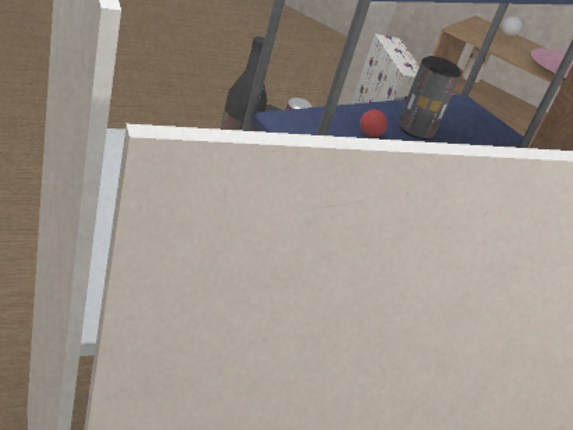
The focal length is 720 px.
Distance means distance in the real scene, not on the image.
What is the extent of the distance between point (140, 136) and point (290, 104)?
3.143 feet

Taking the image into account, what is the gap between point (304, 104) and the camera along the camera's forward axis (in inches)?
59.72

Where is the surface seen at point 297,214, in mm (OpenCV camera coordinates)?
(10, -1, 671)

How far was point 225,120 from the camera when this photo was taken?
1376 mm

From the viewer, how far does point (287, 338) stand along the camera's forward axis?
782 millimetres

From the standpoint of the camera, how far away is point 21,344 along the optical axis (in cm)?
216.2

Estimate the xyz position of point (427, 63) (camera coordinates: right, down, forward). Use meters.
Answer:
(0.222, -0.238, 1.127)

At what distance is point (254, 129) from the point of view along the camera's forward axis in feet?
4.515

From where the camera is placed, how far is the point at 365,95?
4.764ft

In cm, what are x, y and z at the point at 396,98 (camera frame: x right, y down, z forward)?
(20.4, -21.6, 132.8)

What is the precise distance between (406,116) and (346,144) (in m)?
0.558

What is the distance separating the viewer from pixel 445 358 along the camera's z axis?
2.951 ft

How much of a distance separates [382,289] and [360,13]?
1.113 ft

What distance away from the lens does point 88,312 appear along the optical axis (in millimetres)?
1082

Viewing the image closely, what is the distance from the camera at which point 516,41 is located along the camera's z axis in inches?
95.31
